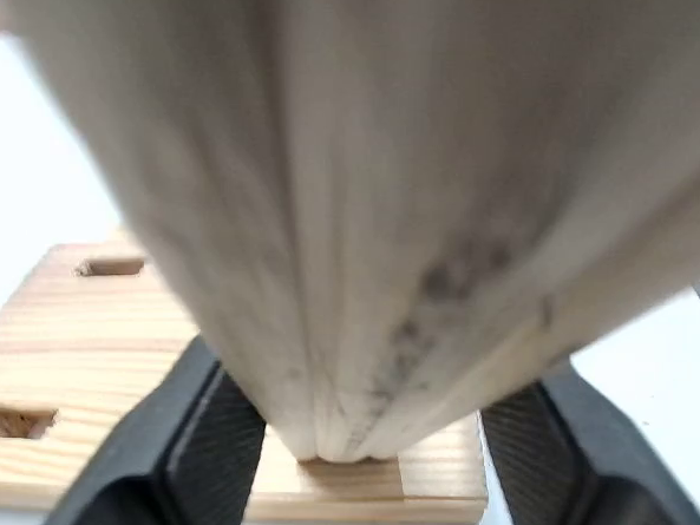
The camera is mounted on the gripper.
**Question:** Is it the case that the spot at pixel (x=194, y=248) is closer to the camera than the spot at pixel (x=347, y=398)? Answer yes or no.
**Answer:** yes

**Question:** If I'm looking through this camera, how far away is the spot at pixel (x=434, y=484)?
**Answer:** around 11.4 cm

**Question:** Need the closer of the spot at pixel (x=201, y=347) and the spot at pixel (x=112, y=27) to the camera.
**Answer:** the spot at pixel (x=112, y=27)

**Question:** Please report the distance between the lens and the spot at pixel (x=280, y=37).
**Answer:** around 3.4 cm

